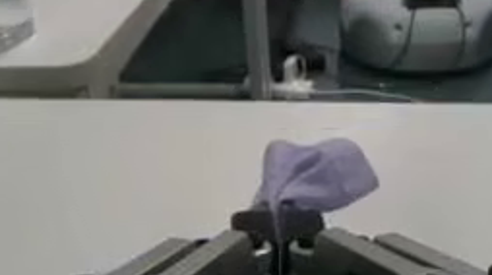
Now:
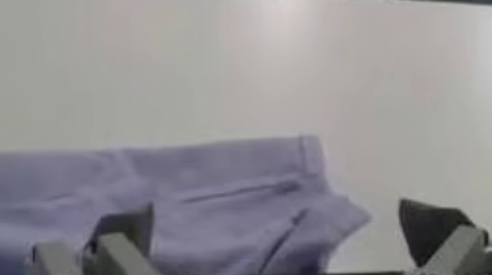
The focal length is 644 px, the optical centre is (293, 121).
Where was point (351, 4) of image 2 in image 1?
[457, 120]
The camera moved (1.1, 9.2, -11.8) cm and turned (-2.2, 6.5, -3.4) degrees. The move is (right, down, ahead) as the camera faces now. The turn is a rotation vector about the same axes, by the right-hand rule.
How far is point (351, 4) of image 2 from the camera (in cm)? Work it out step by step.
Same point in image 1: (457, 120)
Lens distortion: small
Without the rotation = (457, 120) rotated by (2.2, -6.5, 3.4) degrees = (382, 103)
Shift in y = 103 - 4 = 99 px
Pixels from centre = 103 - 121 = -18 px
Depth = (focal length * move down - pixels from centre * move ahead) / shift = (644 * 9.2 - (-18) * (-11.8)) / 99 = (5924.8 - 212.4) / 99 = 5712.4 / 99 = 57.7 cm
